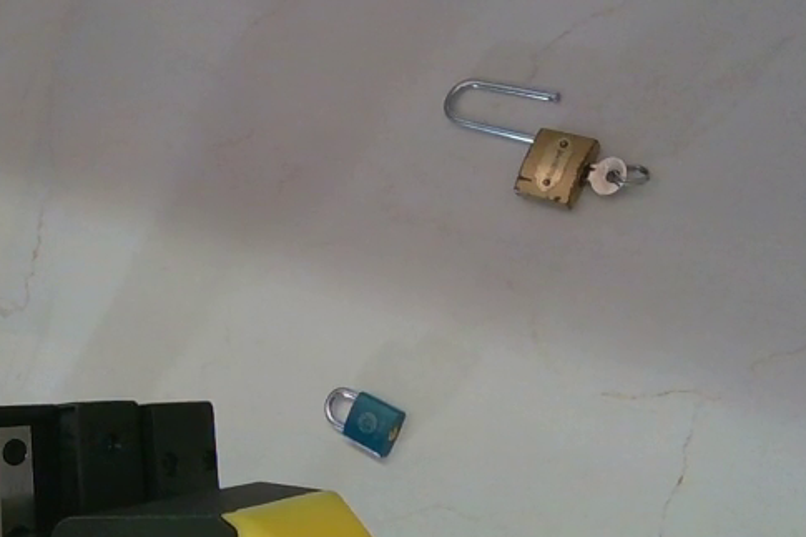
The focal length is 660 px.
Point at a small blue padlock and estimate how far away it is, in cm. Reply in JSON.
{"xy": [374, 423], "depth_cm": 31.8}
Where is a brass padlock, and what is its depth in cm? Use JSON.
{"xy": [562, 162], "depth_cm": 27.5}
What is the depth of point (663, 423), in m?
0.26
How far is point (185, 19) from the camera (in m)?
0.43
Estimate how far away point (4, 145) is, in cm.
54.2
